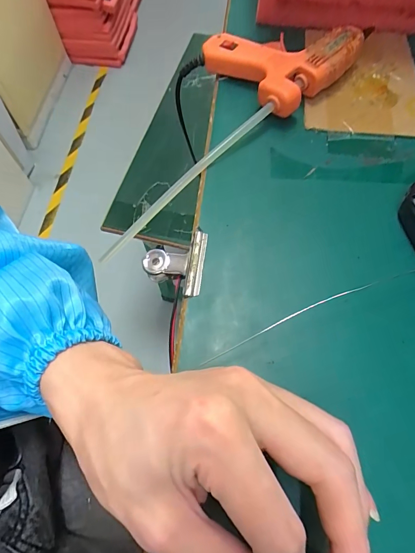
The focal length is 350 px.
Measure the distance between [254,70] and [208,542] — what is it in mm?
339

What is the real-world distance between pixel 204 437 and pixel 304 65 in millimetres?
306

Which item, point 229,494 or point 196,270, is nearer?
point 229,494

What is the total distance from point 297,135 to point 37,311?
0.248 m

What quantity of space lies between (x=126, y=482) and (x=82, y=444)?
0.107ft

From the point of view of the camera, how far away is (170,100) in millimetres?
743

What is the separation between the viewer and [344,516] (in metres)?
0.132

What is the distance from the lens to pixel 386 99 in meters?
0.313

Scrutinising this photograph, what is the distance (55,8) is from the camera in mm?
1464

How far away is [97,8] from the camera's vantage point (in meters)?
1.464

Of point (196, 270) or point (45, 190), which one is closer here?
point (196, 270)

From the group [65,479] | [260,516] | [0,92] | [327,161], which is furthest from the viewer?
[0,92]

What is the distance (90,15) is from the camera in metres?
1.524

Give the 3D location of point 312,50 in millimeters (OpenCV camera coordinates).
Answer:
(91, -198, 306)

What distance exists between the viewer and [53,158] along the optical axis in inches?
52.08

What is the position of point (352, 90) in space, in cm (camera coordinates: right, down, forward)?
(13.1, -16.8, 31.8)

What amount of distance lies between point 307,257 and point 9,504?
31.4 centimetres

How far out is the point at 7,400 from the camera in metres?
0.206

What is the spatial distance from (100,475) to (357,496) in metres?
0.102

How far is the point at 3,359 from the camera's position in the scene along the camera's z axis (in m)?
0.187

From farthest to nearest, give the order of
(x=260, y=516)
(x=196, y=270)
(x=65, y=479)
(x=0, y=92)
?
(x=0, y=92) > (x=65, y=479) > (x=196, y=270) > (x=260, y=516)

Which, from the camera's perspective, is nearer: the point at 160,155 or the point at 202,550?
the point at 202,550

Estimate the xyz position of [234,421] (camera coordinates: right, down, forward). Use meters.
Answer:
(0.010, 0.053, 0.127)
